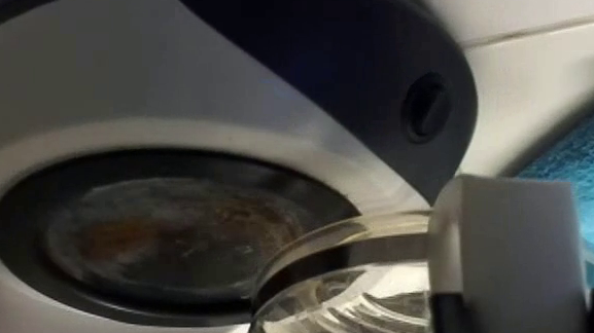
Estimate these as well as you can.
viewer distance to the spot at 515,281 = 16.6 cm
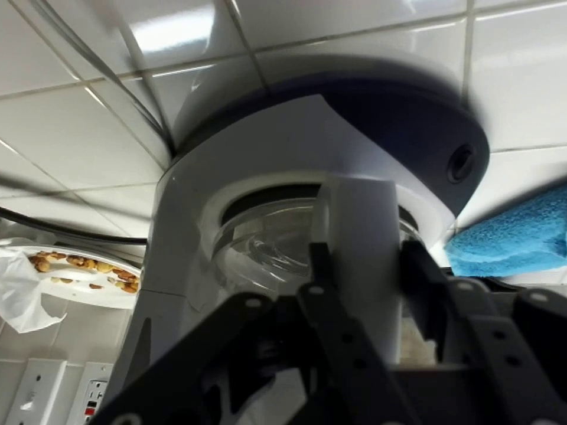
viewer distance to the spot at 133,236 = 47.9 cm
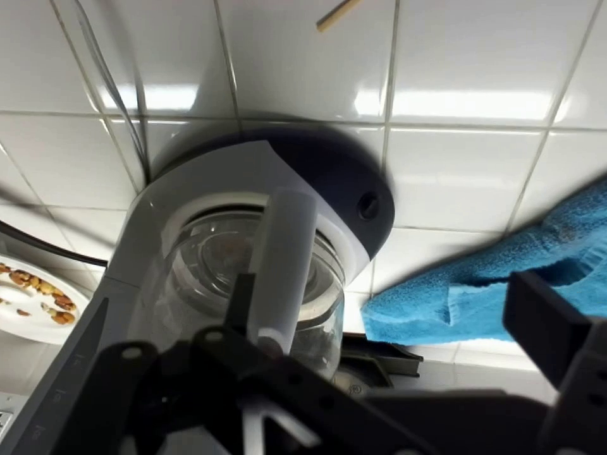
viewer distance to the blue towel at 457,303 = 43.5 cm
